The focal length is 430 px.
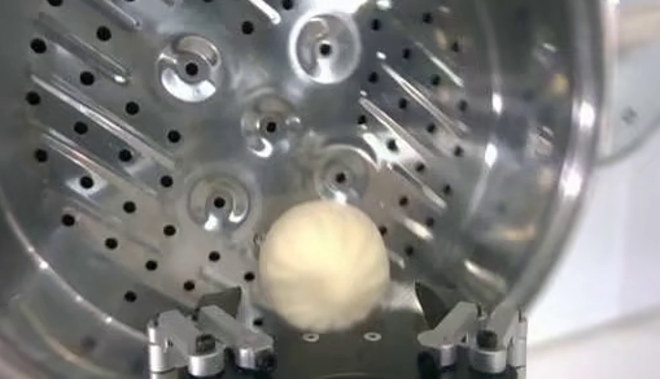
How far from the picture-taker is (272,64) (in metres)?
0.232

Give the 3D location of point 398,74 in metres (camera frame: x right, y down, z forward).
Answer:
(0.040, -0.067, 0.254)

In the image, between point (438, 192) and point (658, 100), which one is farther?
point (658, 100)

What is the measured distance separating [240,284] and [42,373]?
0.116 m

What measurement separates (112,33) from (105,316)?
153 mm

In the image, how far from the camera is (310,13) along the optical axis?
23.1cm

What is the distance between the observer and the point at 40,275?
0.701ft

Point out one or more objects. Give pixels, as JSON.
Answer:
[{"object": "baozi", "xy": [322, 265]}]

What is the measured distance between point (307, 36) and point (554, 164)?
0.148 meters

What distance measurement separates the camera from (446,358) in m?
0.148

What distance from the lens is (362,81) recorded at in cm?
24.9

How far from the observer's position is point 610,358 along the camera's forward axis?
0.495 meters

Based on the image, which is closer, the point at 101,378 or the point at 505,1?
the point at 101,378

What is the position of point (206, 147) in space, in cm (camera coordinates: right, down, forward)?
(-6.8, -2.3, 23.3)

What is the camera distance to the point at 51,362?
7.03 inches

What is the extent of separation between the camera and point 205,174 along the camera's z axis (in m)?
0.237

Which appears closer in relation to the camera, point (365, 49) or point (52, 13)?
point (52, 13)

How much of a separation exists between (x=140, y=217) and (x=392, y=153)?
152mm
